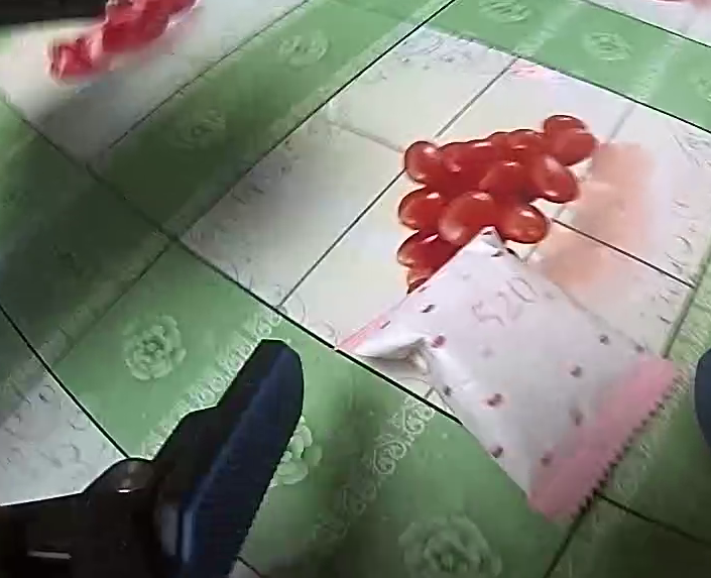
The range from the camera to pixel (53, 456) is 157 mm.
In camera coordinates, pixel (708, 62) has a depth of 212 mm.
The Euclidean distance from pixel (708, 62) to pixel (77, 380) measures 259 mm.
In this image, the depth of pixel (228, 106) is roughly 228 mm.
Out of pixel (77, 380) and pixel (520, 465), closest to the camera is pixel (520, 465).
